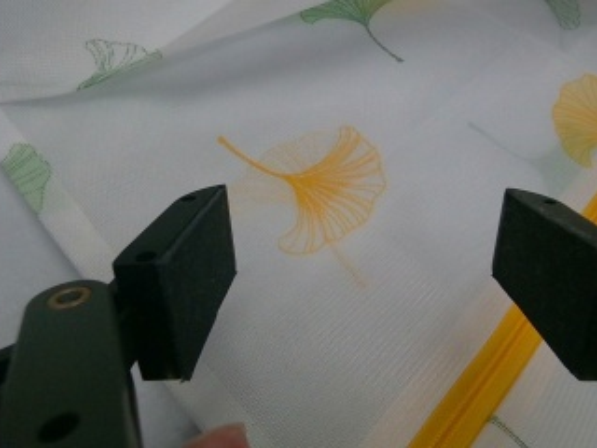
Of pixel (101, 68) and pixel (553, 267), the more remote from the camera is pixel (101, 68).
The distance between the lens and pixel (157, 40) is 17.0 cm.
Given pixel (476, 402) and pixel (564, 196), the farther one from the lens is pixel (564, 196).
